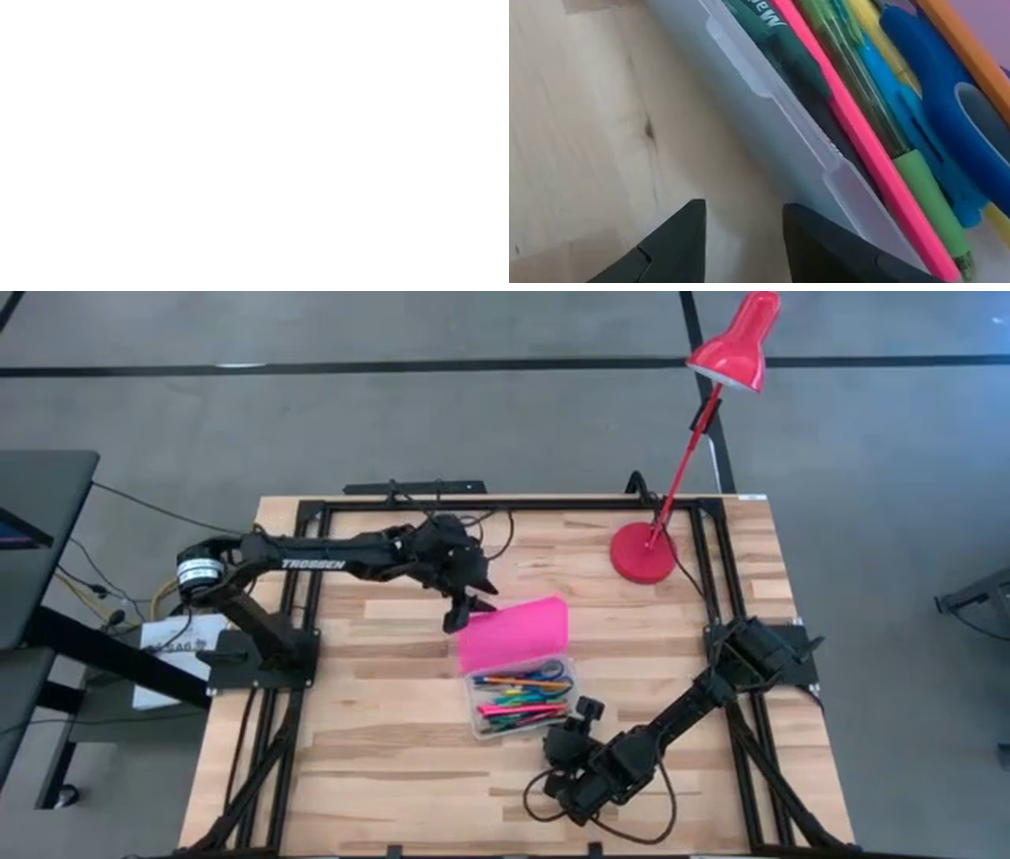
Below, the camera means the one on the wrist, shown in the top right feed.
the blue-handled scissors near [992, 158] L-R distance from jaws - Right by 6.0 centimeters
